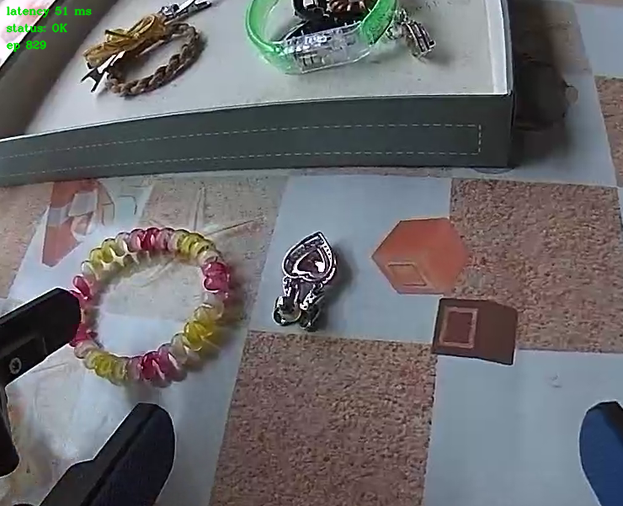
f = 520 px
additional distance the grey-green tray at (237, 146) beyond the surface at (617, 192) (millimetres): 34
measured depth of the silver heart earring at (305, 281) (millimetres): 174
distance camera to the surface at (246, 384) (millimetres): 165
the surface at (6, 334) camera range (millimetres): 141
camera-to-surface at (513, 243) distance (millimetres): 167
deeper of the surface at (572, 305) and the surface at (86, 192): surface at (86, 192)
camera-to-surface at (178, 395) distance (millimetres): 168
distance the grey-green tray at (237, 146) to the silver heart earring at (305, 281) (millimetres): 64
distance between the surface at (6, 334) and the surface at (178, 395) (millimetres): 62
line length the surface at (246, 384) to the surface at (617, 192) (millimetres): 150
